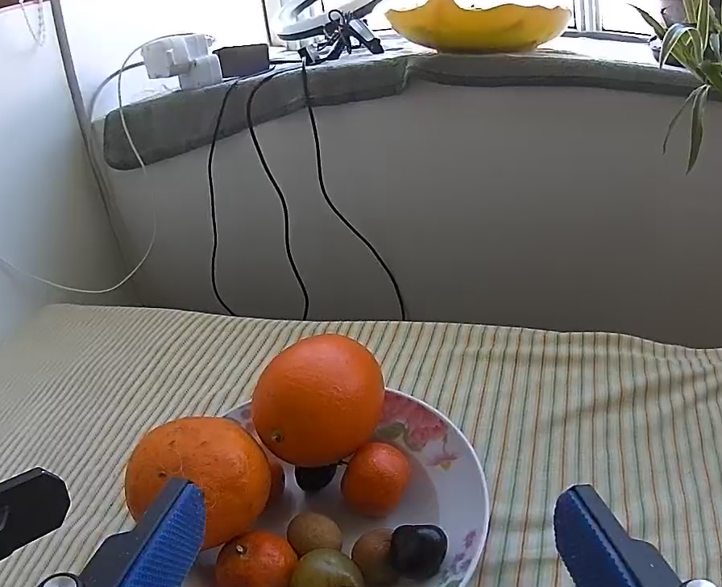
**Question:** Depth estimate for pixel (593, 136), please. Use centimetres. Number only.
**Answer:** 40.9

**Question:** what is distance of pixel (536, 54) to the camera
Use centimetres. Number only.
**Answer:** 41.7

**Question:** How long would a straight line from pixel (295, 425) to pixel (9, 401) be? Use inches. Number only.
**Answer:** 13.7

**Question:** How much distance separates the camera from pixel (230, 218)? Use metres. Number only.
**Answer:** 0.562

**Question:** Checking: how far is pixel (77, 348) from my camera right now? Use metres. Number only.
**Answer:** 0.437

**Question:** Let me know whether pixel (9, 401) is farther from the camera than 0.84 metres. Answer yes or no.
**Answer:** No.

